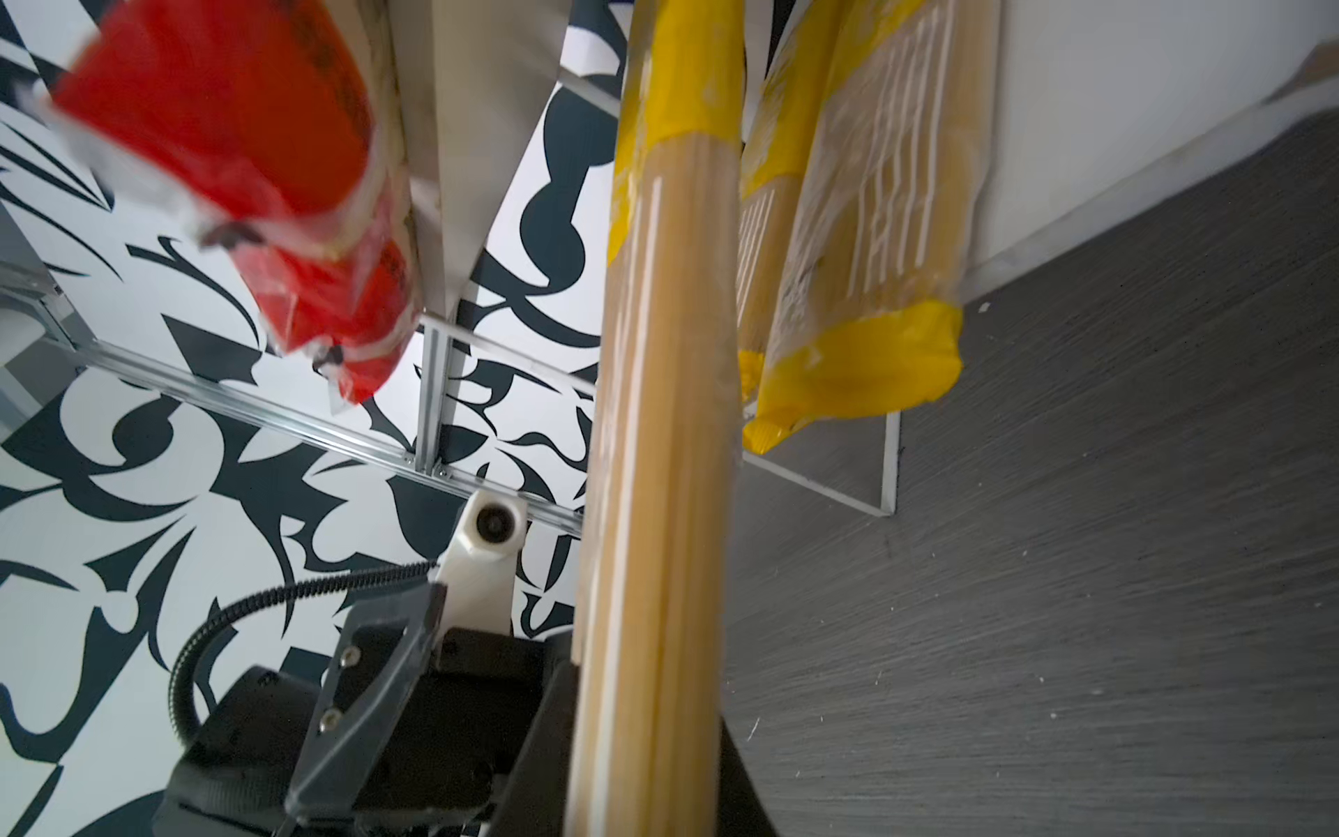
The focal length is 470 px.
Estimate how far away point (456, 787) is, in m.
0.190
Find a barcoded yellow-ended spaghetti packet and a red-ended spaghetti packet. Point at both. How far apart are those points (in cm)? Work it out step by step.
Barcoded yellow-ended spaghetti packet: at (867, 323), depth ≈ 13.7 cm
Red-ended spaghetti packet: at (211, 106), depth ≈ 8.0 cm
Difference in the image plane ≈ 14.1 cm
Depth difference = 13.7 − 8.0 = 5.7 cm
Distance = √(difference in the image plane² + depth difference²) = √(14.1² + 5.7²) = 15.2 cm
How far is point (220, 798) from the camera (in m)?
0.203
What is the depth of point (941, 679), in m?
0.269
